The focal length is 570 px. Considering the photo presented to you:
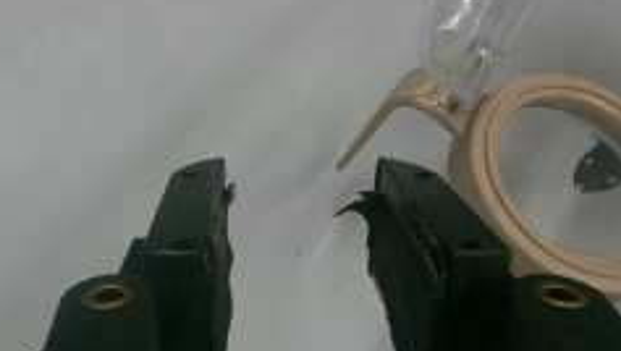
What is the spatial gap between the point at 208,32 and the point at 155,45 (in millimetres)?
29

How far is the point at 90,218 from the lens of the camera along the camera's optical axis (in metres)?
0.232

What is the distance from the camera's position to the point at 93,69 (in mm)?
268

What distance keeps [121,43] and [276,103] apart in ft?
0.270

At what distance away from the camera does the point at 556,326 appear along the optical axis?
0.071m

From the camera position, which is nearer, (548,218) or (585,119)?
(585,119)

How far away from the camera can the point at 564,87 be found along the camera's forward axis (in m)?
0.209

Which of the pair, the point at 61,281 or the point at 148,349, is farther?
the point at 61,281

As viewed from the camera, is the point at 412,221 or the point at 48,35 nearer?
the point at 412,221

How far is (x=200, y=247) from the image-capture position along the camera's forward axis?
8.0 centimetres

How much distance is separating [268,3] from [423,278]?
0.261 m

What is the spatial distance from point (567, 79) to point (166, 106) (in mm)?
169

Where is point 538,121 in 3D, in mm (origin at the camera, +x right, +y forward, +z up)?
(126, 332, 29)

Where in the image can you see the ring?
(577,182)

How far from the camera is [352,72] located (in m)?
0.312

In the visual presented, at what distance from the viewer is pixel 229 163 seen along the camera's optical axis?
0.864ft

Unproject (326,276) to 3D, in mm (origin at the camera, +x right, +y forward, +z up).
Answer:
(6, 251, -45)

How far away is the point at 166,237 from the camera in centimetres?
8.3
